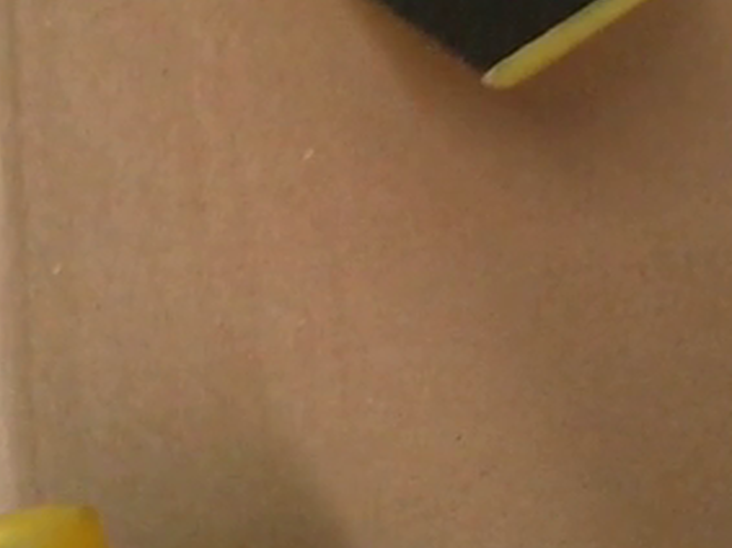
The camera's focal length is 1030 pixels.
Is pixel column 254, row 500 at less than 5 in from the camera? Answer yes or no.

No.

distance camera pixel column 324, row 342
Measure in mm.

Pixel column 324, row 342 sits about 159 mm away.

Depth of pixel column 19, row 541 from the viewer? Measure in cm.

I'd say 8.7 cm.

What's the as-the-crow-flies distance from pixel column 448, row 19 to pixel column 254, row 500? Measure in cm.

Best guess: 7.5 cm.

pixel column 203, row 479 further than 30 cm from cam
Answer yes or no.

No.

